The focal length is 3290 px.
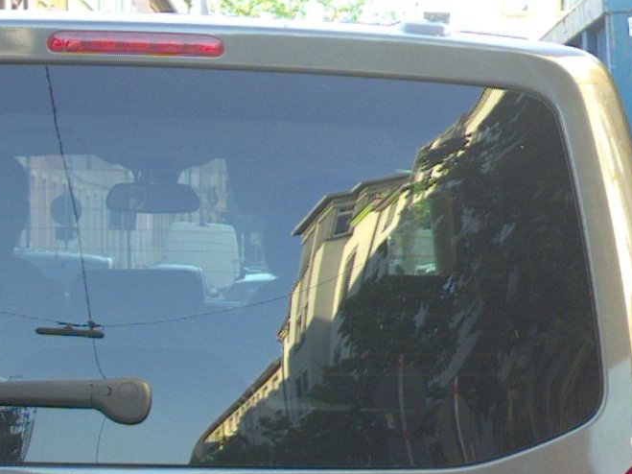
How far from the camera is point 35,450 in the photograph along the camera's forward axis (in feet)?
15.7

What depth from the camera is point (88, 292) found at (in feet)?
15.9

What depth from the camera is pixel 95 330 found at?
4869mm

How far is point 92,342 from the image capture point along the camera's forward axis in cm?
489

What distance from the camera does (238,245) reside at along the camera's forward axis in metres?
4.87

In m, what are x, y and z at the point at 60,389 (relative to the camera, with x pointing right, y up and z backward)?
(-0.37, -0.22, -4.80)

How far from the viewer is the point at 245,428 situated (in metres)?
4.89

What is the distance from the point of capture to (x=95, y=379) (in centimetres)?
487

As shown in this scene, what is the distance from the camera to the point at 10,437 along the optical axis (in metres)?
4.80

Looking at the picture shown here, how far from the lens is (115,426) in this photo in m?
4.79
